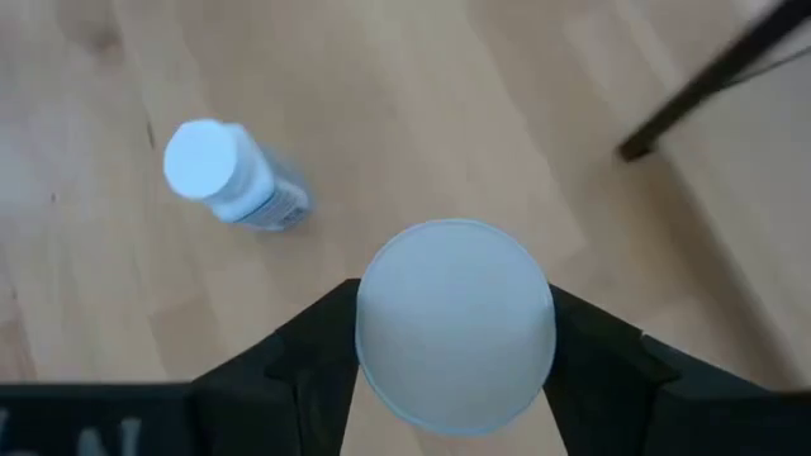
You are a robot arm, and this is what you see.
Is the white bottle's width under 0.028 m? no
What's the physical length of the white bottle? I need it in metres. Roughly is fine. 0.09 m
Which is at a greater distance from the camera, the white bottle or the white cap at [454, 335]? the white bottle
